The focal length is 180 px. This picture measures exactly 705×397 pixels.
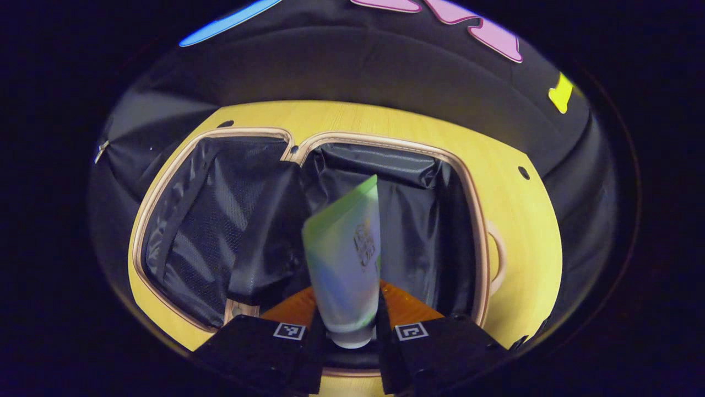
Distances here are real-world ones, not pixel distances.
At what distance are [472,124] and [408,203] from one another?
15.51 inches

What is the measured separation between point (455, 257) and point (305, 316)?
174 millimetres

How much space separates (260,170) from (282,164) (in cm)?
4.3

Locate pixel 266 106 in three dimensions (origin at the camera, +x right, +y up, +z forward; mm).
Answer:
(-243, 312, 395)

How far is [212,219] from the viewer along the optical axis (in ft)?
0.56

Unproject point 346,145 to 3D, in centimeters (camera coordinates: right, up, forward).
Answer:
(-0.6, 8.6, 22.8)

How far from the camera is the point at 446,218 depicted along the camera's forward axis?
211 millimetres

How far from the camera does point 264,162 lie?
216 mm

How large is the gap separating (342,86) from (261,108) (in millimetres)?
239

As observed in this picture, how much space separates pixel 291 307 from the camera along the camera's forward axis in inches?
3.39

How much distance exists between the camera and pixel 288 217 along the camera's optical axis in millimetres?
176

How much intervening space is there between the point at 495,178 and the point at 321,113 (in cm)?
46.7

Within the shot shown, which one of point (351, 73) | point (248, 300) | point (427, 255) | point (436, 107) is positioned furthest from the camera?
point (436, 107)

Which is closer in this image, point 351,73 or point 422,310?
point 422,310

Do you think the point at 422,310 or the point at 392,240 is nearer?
the point at 422,310

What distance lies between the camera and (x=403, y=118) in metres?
0.39

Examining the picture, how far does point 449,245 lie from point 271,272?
200 millimetres

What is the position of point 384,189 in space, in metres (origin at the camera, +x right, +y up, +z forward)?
(0.047, 0.020, 0.251)

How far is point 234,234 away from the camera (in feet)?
0.54

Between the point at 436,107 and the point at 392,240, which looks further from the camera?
the point at 436,107

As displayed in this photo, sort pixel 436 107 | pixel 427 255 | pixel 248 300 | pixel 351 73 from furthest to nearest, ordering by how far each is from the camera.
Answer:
pixel 436 107
pixel 351 73
pixel 427 255
pixel 248 300

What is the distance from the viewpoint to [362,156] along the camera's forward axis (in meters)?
0.23

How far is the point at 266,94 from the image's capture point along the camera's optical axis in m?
0.36
